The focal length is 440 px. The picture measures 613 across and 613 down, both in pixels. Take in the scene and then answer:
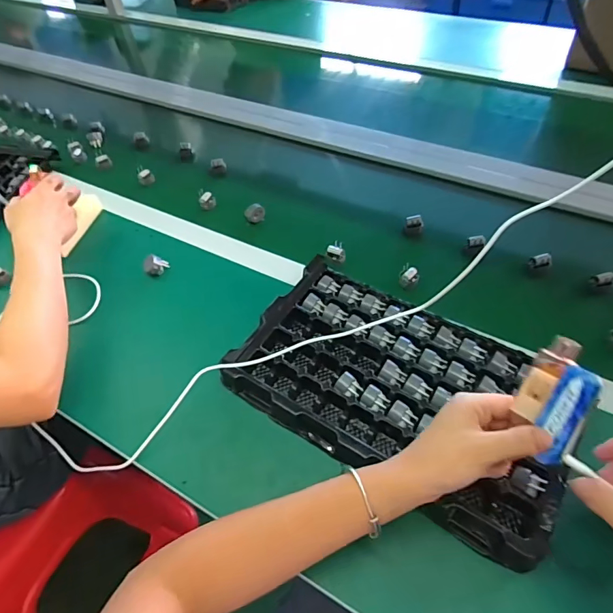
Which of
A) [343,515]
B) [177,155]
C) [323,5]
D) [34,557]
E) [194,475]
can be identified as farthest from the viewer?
[323,5]

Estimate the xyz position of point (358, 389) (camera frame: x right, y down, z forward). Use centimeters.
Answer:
(5.8, 9.3, 48.8)

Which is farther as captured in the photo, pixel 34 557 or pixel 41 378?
pixel 34 557

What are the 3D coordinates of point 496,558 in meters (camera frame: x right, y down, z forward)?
(0.170, 0.226, 0.393)

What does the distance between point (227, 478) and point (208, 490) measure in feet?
0.073

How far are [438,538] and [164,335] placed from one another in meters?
0.495

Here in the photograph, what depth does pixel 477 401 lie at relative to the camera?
38.0cm

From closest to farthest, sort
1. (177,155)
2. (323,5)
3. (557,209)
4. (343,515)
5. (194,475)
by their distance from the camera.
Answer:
(343,515), (194,475), (177,155), (557,209), (323,5)

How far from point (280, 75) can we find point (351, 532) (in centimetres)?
194.1

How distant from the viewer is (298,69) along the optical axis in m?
1.837

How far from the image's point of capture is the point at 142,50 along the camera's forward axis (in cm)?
150.6

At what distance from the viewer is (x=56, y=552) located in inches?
28.52

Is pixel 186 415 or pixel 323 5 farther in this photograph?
pixel 323 5

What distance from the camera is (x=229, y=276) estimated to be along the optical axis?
72.1 centimetres

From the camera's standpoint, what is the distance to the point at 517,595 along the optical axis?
0.383 m

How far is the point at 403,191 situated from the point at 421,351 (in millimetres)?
980

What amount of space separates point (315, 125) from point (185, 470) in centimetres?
128.5

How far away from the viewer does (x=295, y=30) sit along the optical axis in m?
1.569

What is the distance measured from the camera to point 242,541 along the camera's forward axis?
38.9 cm

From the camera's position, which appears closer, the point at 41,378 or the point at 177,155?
the point at 41,378

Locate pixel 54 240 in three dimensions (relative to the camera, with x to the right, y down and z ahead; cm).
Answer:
(-32.7, -8.6, 56.9)

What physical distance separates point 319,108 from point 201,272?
1350mm

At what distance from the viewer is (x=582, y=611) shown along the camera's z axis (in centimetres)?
36.7
